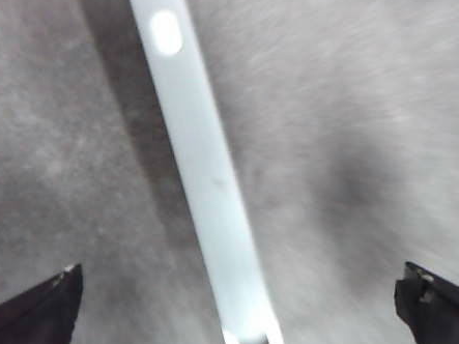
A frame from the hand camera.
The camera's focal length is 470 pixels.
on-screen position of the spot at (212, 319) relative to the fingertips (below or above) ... below
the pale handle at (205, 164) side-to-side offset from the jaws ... left: 0.014 metres
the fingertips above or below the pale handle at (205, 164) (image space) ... below
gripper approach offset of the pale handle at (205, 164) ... 0.049 metres
